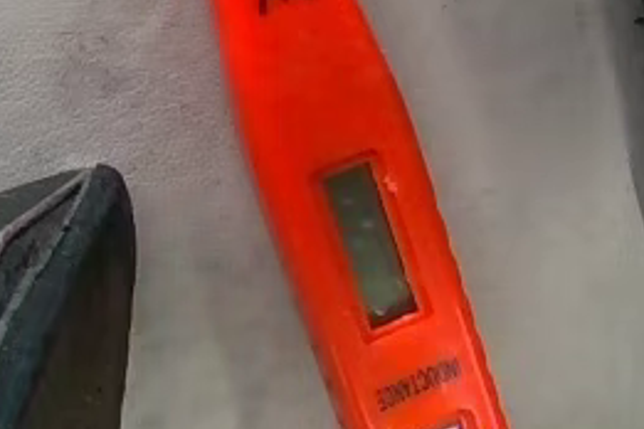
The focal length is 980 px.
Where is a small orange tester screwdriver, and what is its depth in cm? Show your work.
Location: (324, 112)
Edges: (244, 158), (405, 103)
Apparent size = sqrt((405 - 244)^2 + (158 - 103)^2) = 170 px
Real size ≈ 1.8 cm
Depth = focal length * real size / apparent size = 980 * 1.8 / 170 = 10.4 cm
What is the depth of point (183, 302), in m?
0.108
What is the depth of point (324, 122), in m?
0.100
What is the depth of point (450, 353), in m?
0.107
